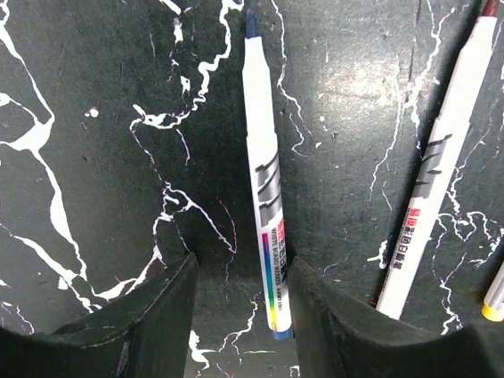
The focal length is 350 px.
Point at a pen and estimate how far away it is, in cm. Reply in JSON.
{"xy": [450, 129], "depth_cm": 11.0}
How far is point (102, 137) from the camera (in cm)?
11.8
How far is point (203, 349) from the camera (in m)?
0.183
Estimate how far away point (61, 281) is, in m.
0.154
